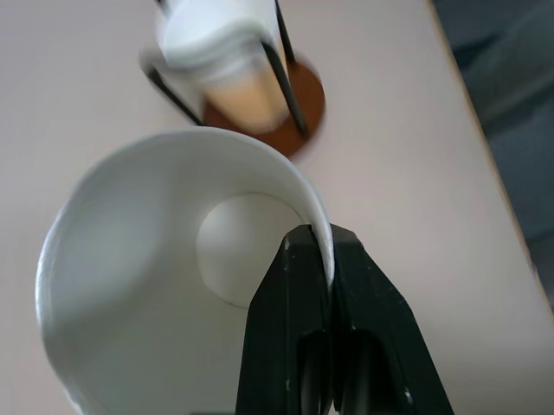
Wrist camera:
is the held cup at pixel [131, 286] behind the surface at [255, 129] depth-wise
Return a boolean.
false
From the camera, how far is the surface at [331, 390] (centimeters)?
6.6 centimeters
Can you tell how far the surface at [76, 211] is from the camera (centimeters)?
8.1 centimeters
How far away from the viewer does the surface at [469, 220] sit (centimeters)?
22.4 centimeters
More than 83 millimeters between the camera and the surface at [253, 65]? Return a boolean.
true
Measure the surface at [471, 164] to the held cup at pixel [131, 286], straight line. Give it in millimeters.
225 millimeters
